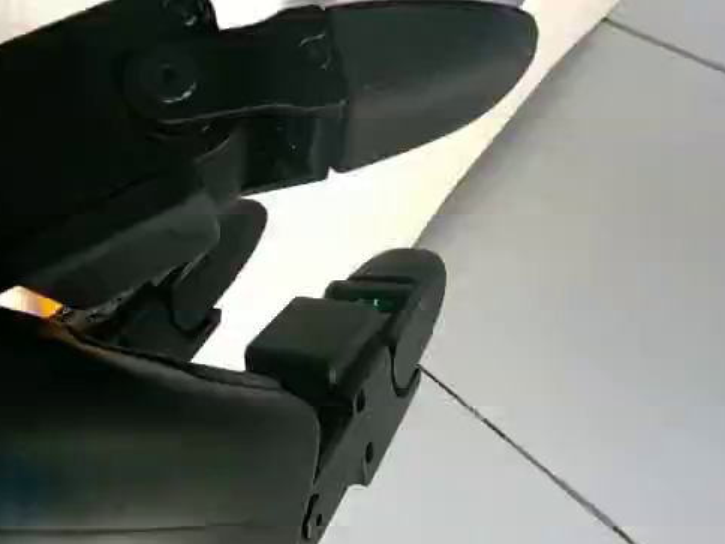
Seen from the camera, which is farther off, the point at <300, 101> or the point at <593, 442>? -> The point at <593, 442>
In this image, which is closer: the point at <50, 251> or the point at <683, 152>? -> The point at <50, 251>
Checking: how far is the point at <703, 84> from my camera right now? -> 56.4 centimeters
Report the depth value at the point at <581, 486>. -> 51.3 centimeters
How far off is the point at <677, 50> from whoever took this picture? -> 58.0 centimeters
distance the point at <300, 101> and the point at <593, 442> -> 52.5 centimeters
